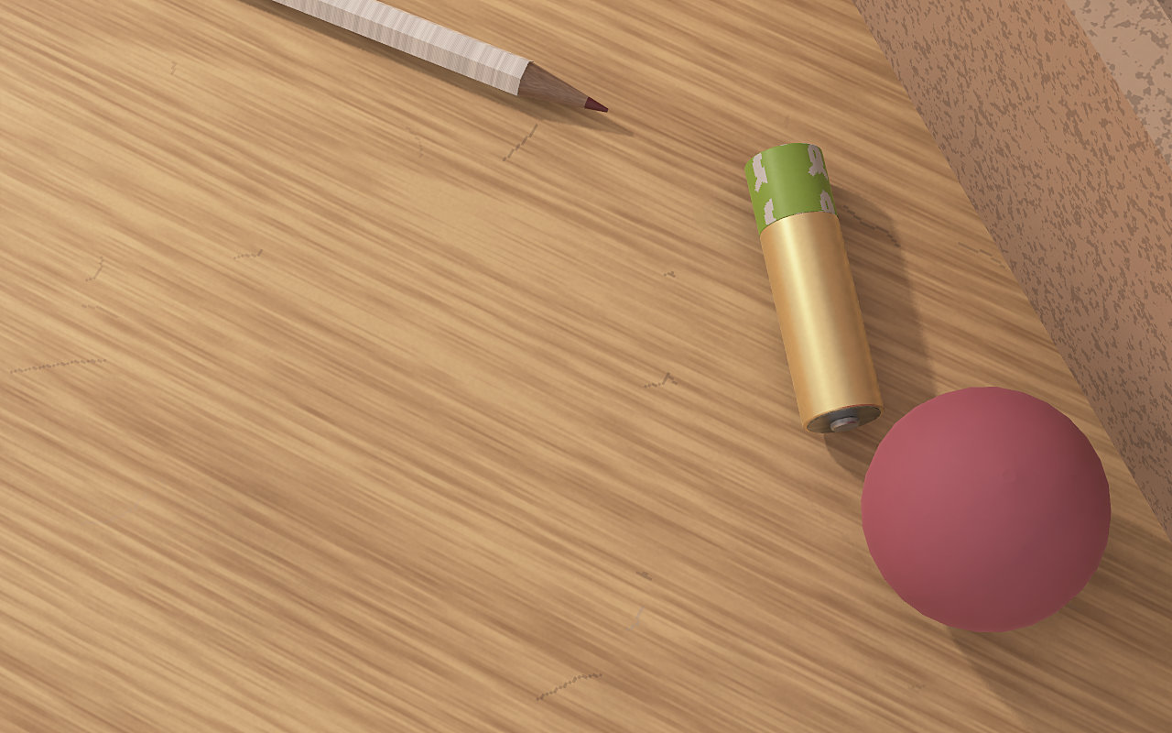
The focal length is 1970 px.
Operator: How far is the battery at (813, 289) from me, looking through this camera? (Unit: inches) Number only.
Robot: 13.4
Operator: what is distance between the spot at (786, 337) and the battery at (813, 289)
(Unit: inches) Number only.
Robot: 0.4
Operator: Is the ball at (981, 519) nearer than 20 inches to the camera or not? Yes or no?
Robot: yes
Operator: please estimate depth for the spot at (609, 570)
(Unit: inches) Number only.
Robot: 13.3
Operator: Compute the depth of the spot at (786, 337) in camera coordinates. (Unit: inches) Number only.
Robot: 13.5
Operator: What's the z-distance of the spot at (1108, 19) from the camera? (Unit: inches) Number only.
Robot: 11.3
